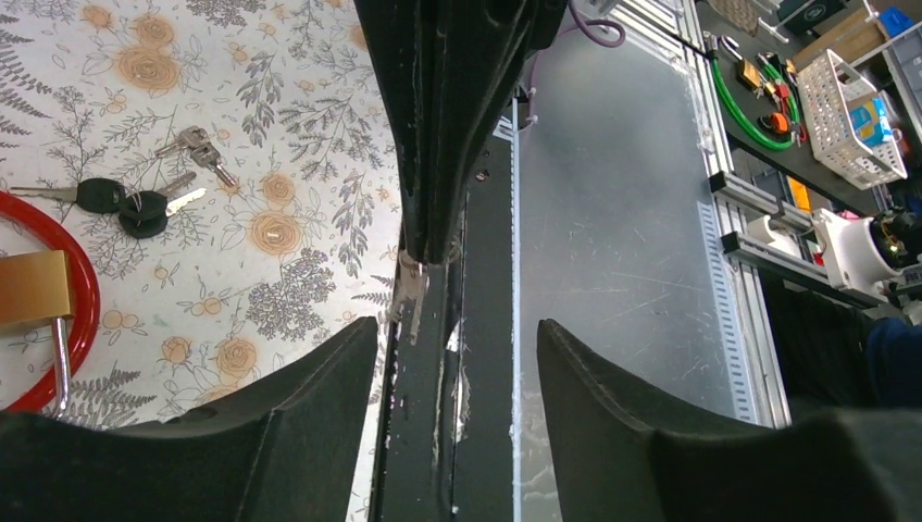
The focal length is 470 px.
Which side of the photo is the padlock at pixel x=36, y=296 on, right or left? Left
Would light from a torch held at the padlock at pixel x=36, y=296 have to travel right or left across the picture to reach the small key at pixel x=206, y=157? Right
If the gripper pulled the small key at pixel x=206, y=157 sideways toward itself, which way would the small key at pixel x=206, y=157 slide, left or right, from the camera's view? Right
